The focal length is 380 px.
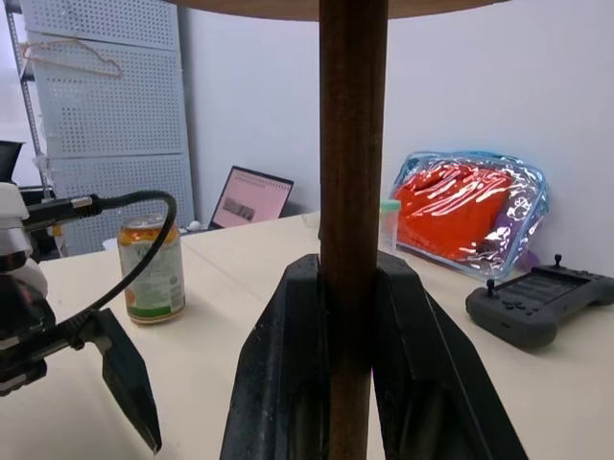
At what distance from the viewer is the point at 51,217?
0.707 feet

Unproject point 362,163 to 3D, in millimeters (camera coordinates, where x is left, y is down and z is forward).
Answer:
(-12, -13, 75)

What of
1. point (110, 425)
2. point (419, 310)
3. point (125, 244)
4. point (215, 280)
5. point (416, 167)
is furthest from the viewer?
point (416, 167)

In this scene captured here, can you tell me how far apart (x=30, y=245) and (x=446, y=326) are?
0.717 ft

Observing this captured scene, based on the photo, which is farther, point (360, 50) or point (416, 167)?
point (416, 167)

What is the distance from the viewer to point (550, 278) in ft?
1.681

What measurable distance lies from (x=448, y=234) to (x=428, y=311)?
1.945 ft

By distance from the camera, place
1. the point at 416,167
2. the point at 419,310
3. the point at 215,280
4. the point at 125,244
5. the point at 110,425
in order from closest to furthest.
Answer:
the point at 419,310 < the point at 110,425 < the point at 125,244 < the point at 215,280 < the point at 416,167

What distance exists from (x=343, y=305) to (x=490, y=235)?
585mm

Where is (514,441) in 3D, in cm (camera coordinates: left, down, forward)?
(-3.0, 3.0, 5.4)

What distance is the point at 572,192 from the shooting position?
547mm

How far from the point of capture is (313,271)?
0.271 ft

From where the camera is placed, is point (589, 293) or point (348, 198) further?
point (589, 293)

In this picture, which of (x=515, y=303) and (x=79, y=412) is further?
(x=515, y=303)

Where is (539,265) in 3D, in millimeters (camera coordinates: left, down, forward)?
(-337, 51, 540)

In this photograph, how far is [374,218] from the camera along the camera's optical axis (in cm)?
7.9

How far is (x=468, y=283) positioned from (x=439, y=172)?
9.63 inches

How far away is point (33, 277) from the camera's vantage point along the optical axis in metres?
0.210

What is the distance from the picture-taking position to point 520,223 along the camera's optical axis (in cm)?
57.1

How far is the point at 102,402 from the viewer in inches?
11.90

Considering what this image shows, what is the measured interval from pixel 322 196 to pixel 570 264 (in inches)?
24.72

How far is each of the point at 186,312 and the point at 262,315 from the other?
405 mm

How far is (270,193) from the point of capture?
1056 mm
